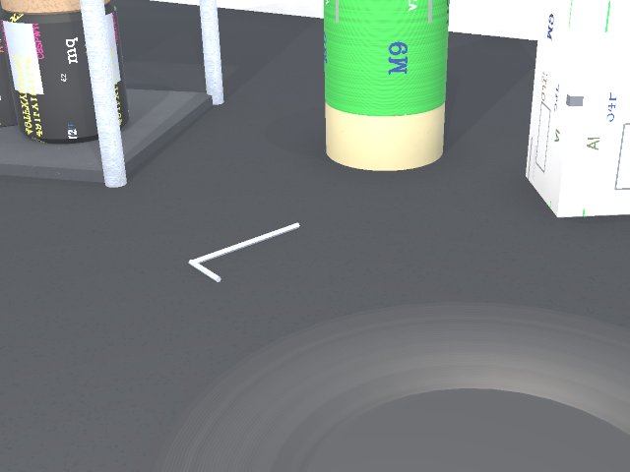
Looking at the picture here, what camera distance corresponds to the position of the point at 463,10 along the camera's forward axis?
3.274 feet

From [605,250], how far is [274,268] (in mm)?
188

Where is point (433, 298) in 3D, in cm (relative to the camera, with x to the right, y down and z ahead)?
(6.1, 3.2, 43.3)

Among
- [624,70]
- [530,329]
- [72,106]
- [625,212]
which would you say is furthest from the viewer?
[72,106]

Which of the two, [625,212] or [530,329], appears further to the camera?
[625,212]

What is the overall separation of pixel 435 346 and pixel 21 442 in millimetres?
177

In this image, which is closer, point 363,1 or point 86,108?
point 363,1

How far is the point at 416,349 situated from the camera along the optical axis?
37.1 cm

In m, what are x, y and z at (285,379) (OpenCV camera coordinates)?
(-0.012, 0.059, 0.349)

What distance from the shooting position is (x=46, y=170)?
0.599m

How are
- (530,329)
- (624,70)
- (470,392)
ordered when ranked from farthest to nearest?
(624,70)
(530,329)
(470,392)

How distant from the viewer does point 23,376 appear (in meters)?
0.378

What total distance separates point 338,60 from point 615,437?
34.0cm

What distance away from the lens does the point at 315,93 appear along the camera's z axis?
78.3 centimetres

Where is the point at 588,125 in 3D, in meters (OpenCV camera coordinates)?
(0.160, -0.065, 0.494)

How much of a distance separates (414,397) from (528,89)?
49.8 cm

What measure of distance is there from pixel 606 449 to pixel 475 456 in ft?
0.163

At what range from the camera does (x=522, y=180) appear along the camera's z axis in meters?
0.577

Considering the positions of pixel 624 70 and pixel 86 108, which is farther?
pixel 86 108

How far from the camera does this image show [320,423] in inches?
13.11

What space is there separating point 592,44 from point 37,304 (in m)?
0.333

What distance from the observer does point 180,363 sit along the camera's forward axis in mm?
385

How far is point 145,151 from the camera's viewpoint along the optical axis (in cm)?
63.0
